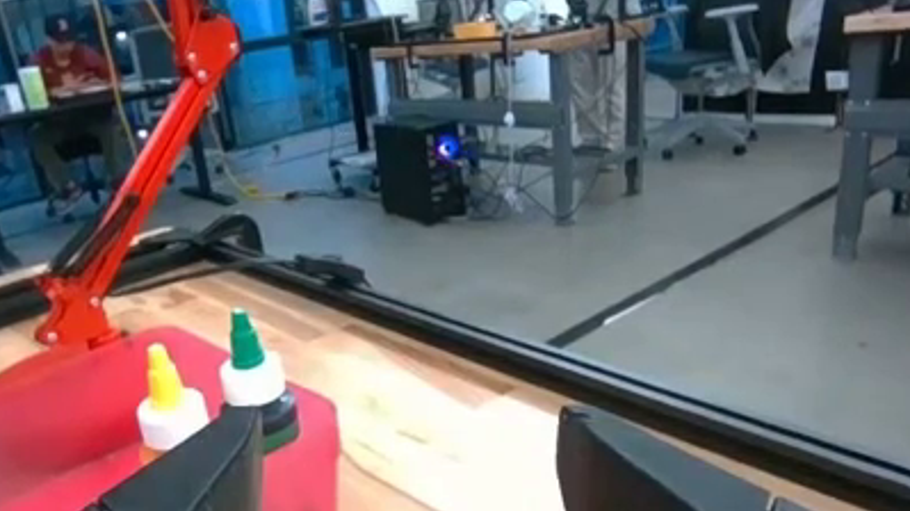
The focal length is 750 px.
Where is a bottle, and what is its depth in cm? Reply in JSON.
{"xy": [254, 379], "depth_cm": 31.7}
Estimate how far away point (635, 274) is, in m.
2.657
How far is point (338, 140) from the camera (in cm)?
465.7
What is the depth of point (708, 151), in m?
4.176
